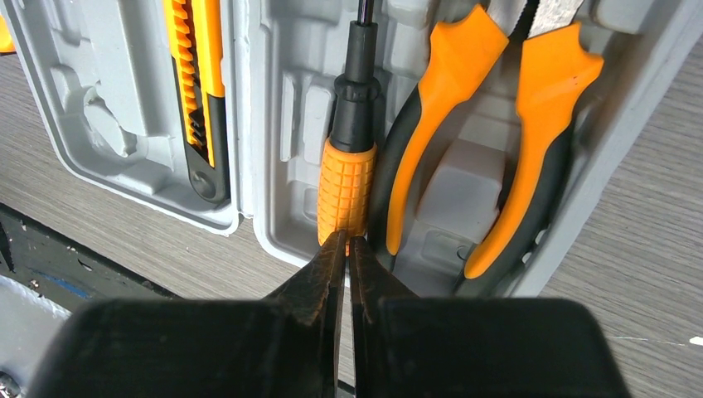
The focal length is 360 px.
Moving the orange knife located at (195,83) over to the pliers located at (432,109) requires a horizontal shift in the frame to the right.
The pliers located at (432,109) is the target; the vertical direction the screwdriver located at (346,177) needs to travel in the image is up.
Moving the screwdriver located at (346,177) over to the orange knife located at (195,83) requires a horizontal shift in the frame to the left.
Vertical direction of the orange knife located at (195,83) from the screwdriver located at (346,177) in the frame: up
